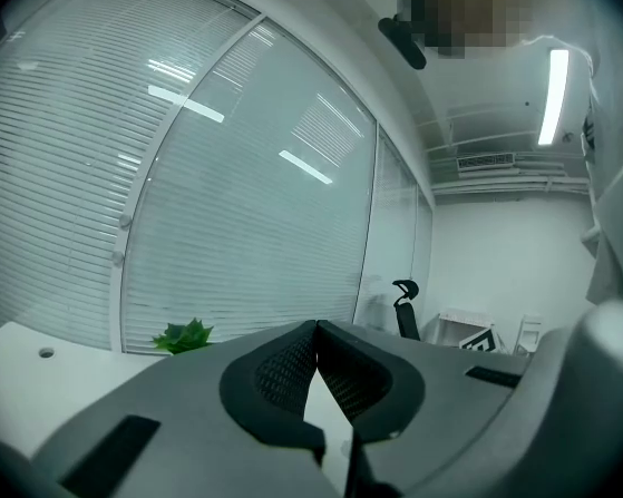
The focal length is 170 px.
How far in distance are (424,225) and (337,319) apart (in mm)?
2099

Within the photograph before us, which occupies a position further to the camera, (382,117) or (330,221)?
(382,117)

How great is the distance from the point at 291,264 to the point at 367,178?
80.5 centimetres

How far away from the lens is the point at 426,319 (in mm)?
2396

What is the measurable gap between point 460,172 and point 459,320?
2.281m

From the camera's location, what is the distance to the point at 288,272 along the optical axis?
697 millimetres

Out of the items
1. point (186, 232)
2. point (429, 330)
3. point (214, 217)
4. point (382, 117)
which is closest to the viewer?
point (186, 232)

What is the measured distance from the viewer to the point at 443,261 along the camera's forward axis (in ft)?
8.172

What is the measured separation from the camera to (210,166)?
0.463 meters

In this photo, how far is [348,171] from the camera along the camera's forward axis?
92.8 centimetres

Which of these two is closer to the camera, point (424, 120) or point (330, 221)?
point (330, 221)

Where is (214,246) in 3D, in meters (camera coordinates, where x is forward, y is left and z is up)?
(0.499, 0.311, 0.006)

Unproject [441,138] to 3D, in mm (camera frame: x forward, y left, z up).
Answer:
(2055, -2163, 1814)

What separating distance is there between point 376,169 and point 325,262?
82.8cm

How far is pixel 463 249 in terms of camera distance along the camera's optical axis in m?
2.307

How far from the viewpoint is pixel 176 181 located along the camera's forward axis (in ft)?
1.317

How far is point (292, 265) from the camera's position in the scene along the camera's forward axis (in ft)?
2.325

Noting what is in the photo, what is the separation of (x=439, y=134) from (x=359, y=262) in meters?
2.786

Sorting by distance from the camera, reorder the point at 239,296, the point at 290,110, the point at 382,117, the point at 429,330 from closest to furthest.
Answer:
the point at 239,296
the point at 290,110
the point at 382,117
the point at 429,330

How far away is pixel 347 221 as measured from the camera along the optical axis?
3.075 ft

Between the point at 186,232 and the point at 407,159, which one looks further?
the point at 407,159

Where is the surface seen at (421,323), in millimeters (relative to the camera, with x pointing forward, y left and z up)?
(2420, -1845, -1271)

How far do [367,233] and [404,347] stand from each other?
3.557 ft
